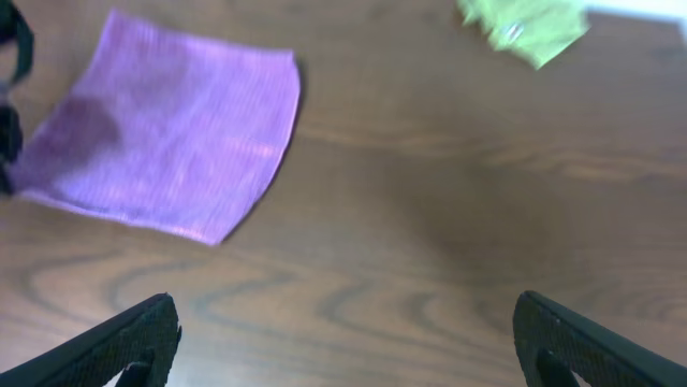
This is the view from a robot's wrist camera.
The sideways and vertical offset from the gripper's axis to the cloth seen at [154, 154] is 24.0 centimeters left and 6.9 centimeters down.
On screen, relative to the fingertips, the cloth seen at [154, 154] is higher.
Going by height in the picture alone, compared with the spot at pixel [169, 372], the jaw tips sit higher.
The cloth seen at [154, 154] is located 42.8 centimeters from the end effector's fingertips.
